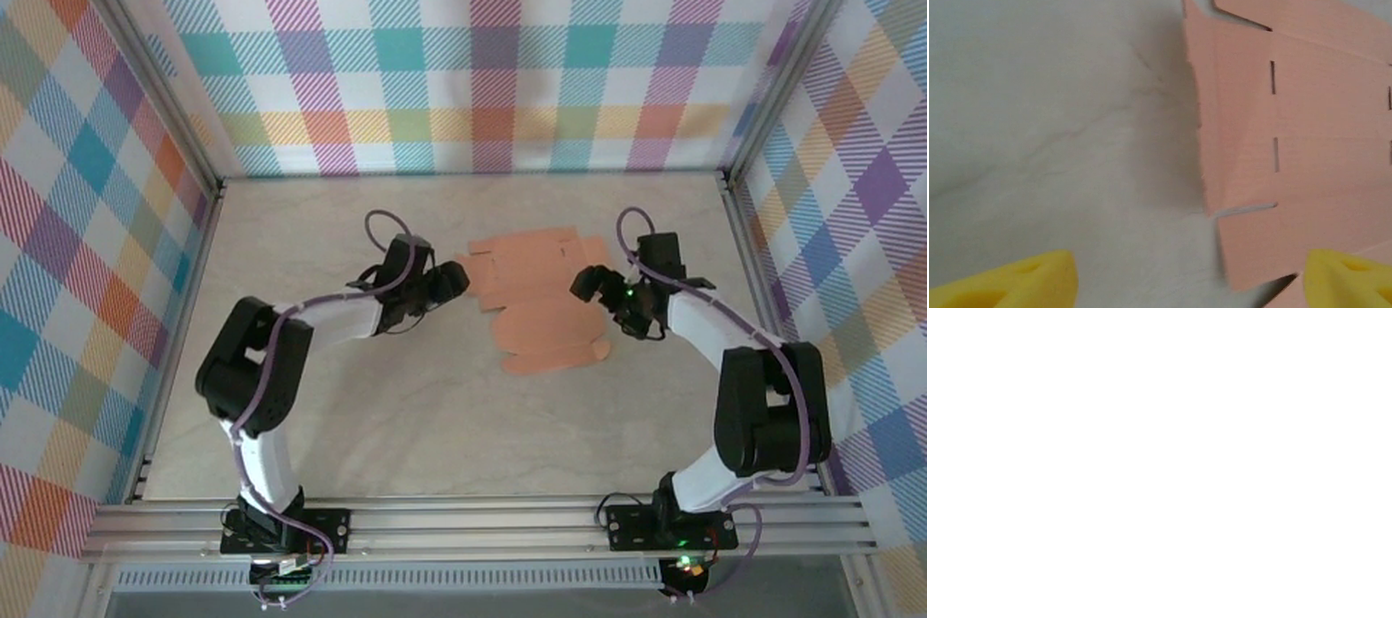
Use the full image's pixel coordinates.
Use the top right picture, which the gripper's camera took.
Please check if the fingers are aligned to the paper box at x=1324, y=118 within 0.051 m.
Nope
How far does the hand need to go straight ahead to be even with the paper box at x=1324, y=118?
150 mm
